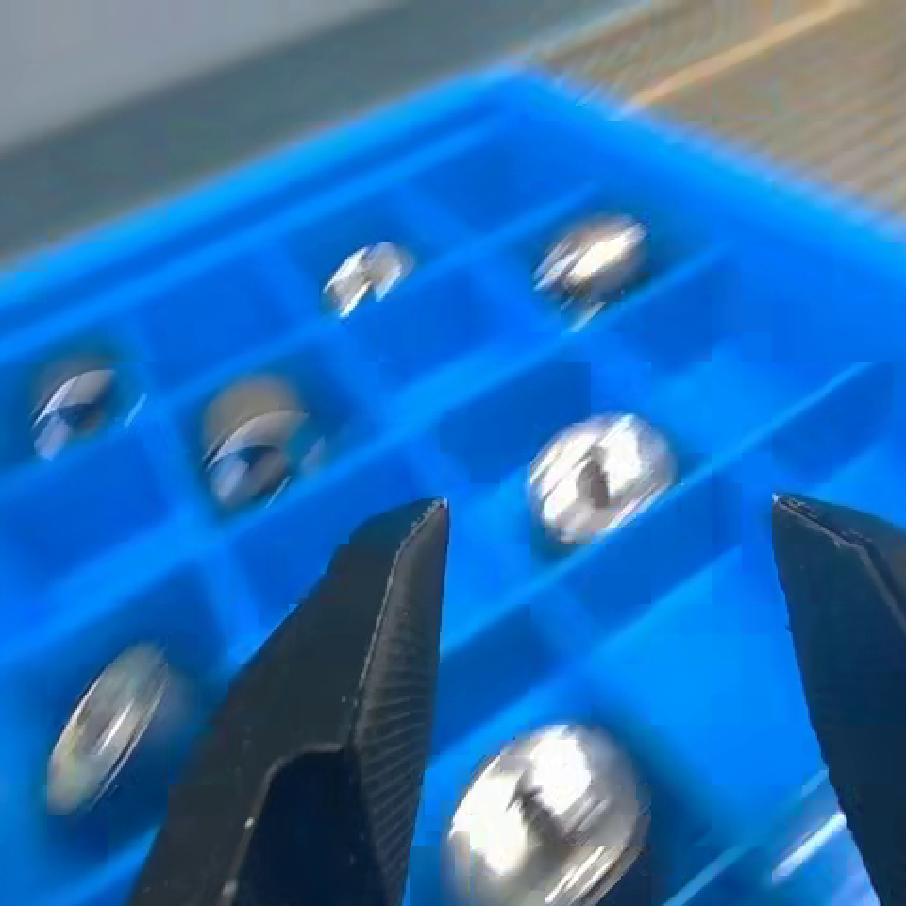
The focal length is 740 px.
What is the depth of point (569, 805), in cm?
12.6
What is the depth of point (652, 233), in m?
0.225
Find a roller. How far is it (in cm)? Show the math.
Position in the image: (552, 808)
Opposite edges: (453, 814), (648, 814)
Size in pixels = 648 − 453 = 195 px
Actual size ≈ 3.3 cm
Depth = focal length × actual size ÷ size in pixels = 740 × 3.3 ÷ 195 = 12.5 cm
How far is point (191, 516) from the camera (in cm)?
19.6
